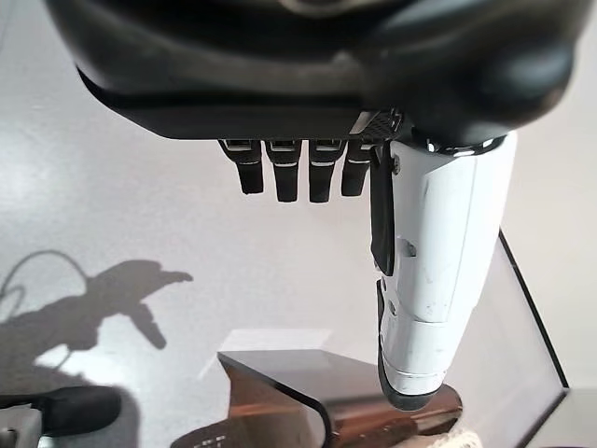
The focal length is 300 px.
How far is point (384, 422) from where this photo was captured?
0.366 meters

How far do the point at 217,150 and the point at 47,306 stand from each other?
48.5 centimetres

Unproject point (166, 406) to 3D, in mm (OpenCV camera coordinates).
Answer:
(-251, 333, 541)

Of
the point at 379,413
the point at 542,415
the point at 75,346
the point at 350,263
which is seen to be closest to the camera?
the point at 379,413

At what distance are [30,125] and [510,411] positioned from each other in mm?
1798

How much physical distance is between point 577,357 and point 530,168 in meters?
1.064

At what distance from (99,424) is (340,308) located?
57.6cm

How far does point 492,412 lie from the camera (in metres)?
1.166

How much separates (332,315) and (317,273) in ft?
0.396

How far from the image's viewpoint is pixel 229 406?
1.970 feet

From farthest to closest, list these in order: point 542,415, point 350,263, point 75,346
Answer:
point 542,415, point 350,263, point 75,346

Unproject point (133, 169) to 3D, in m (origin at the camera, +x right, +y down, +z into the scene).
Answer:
(-0.375, -0.110, 0.657)

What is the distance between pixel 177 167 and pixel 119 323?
1.168ft

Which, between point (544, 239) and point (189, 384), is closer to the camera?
point (189, 384)

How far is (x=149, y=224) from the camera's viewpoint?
63.6cm

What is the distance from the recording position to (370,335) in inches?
35.04

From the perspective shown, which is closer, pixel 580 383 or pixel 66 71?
pixel 66 71

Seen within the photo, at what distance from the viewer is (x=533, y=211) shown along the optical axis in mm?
1573

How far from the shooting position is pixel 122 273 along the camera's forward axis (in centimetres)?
57.7

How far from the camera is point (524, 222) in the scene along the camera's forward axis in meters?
1.617

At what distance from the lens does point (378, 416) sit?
362 mm

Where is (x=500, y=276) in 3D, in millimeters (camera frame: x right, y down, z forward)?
(1010, 296, 1581)

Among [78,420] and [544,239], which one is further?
[544,239]
